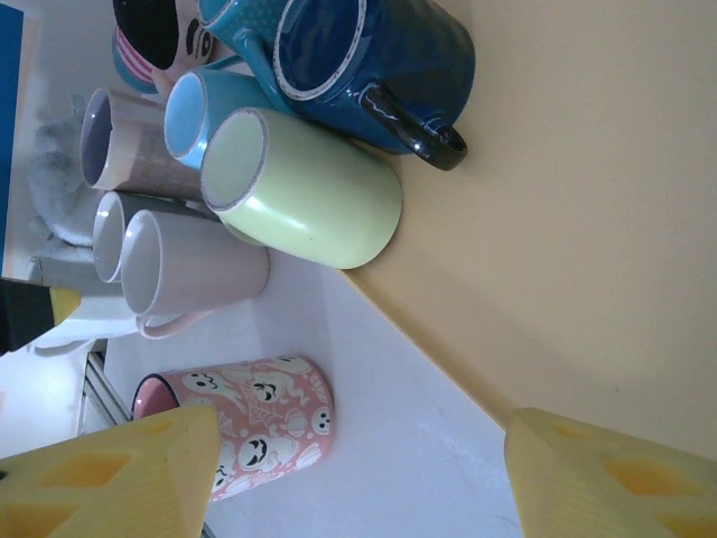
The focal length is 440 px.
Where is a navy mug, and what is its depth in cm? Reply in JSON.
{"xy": [379, 72], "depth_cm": 21.4}
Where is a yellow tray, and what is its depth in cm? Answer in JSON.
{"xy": [549, 268], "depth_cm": 22.2}
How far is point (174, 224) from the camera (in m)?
0.327
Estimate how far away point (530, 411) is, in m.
0.086
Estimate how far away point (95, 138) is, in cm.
39.4
